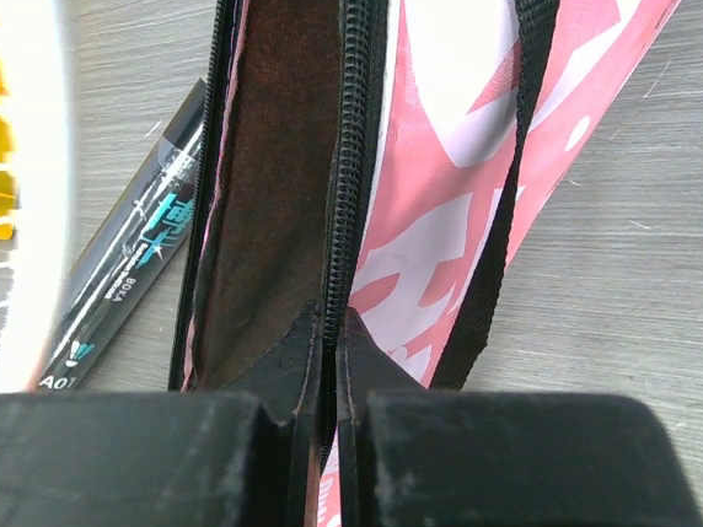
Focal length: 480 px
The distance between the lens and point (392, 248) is 14.3 cm.
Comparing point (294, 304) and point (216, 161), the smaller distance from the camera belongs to point (216, 161).
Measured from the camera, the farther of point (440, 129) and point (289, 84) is point (289, 84).
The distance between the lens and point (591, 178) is 32.0 cm.
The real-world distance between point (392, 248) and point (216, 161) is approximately 6.6 cm.
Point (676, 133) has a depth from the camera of 30.4 cm.
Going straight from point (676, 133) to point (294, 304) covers 27.2 cm.
